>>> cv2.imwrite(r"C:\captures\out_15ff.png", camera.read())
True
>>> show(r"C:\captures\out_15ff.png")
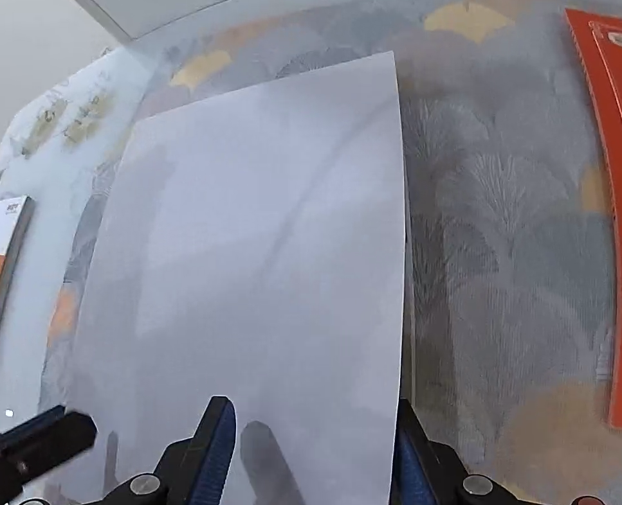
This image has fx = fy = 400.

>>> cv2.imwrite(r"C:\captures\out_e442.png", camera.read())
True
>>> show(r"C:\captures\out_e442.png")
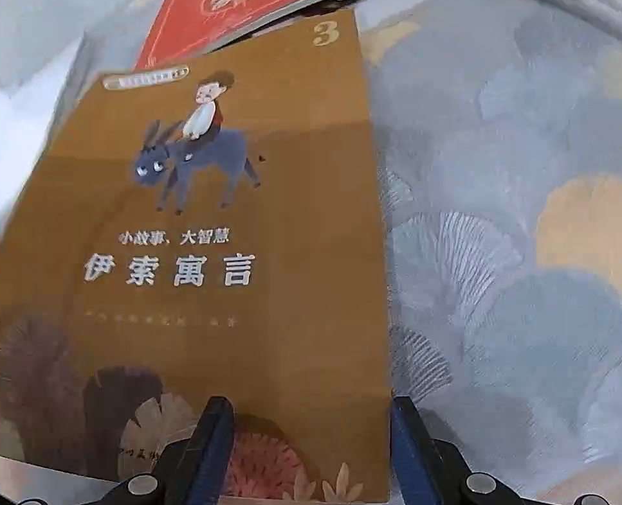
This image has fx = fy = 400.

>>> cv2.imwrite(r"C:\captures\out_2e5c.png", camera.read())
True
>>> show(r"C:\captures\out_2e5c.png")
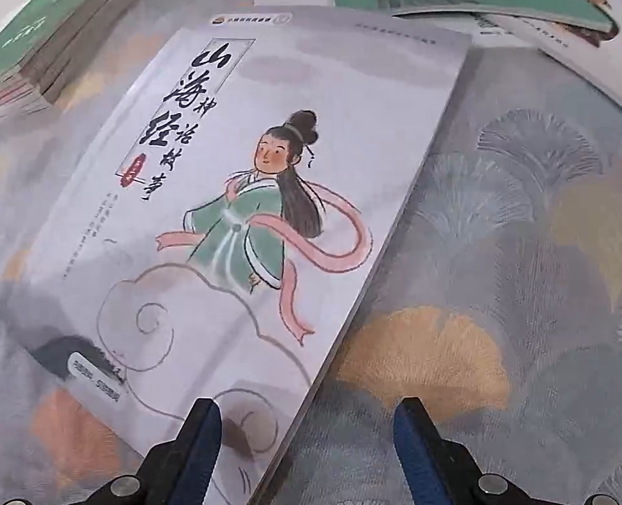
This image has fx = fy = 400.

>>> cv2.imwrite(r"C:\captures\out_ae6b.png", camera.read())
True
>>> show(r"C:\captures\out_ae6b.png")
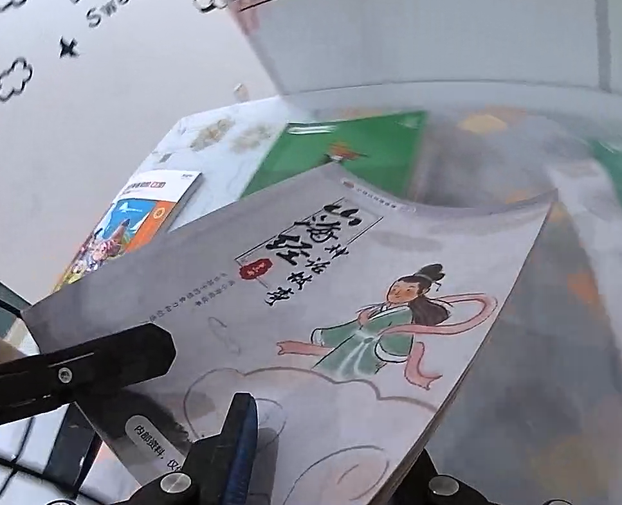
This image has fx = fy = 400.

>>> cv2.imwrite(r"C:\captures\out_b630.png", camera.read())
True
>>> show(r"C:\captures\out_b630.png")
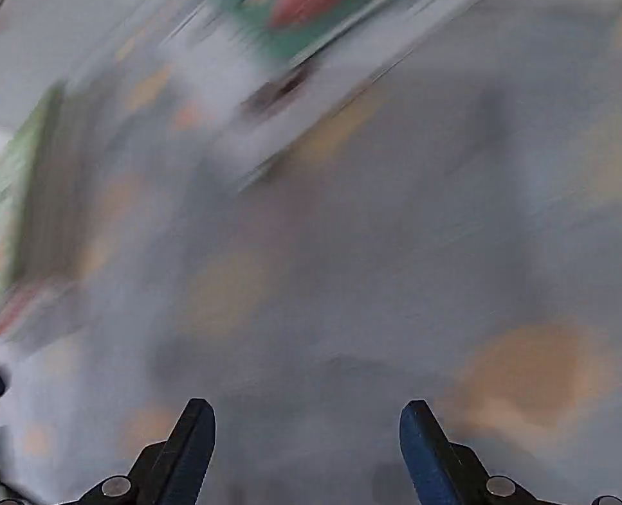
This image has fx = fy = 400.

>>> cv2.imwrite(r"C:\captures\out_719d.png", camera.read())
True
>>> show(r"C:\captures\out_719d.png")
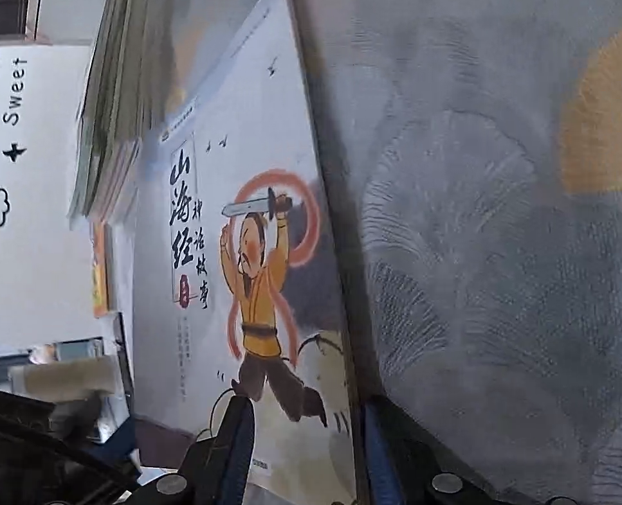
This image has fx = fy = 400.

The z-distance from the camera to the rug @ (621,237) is 0.047 m.
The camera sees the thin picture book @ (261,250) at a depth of 0.132 m.
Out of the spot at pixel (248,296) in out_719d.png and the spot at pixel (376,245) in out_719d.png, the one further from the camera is the spot at pixel (248,296) in out_719d.png.
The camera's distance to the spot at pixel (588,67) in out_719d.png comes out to 0.049 m.
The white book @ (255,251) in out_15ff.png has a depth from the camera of 0.159 m.
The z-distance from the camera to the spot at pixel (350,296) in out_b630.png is 0.156 m.
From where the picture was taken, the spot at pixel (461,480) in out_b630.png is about 0.071 m away.
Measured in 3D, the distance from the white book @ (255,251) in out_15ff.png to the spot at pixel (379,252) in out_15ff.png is 0.050 m.
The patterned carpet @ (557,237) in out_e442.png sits 0.121 m from the camera.
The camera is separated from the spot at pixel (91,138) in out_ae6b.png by 1.392 m.
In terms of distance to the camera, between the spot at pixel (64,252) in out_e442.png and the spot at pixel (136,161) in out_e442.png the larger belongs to the spot at pixel (136,161) in out_e442.png.
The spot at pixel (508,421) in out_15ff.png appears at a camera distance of 0.120 m.
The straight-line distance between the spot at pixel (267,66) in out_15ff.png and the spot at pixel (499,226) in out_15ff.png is 0.186 m.
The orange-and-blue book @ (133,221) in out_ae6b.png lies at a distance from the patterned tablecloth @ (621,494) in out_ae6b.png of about 0.620 m.
